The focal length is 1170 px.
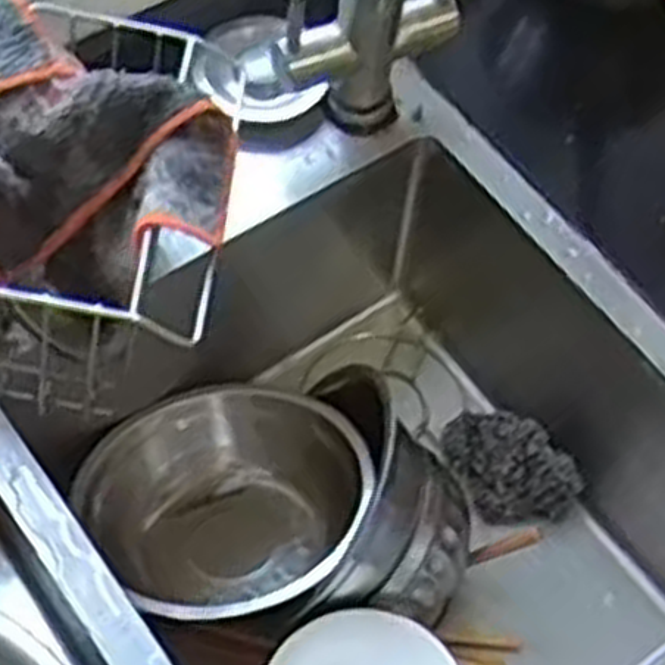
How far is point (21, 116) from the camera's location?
545mm

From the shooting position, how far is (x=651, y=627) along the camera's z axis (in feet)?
2.470

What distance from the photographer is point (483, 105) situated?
873 millimetres

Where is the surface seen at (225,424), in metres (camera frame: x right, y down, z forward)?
(-0.066, 0.057, 0.729)

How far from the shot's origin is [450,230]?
2.541 ft

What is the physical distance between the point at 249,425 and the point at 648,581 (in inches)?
11.07

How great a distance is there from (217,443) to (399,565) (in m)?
0.136

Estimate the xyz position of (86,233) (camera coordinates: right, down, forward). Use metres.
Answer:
(-0.123, -0.050, 0.588)

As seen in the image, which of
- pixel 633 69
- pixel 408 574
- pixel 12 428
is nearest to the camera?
pixel 12 428

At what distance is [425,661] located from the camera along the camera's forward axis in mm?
674

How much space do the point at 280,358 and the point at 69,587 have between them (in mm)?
315

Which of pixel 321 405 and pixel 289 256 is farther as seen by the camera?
pixel 289 256

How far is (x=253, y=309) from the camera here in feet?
2.772

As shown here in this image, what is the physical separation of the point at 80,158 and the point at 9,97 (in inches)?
1.75

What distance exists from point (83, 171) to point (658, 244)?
1.085 feet

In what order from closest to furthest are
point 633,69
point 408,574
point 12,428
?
point 12,428
point 408,574
point 633,69

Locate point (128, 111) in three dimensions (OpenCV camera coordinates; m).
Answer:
(-0.098, -0.106, 0.566)

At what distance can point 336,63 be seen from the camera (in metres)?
0.680

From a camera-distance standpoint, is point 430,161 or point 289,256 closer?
point 430,161

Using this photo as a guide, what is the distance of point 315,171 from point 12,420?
0.239 m

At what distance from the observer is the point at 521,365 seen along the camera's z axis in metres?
0.802

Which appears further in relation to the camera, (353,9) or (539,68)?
(539,68)

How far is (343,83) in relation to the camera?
0.699 meters
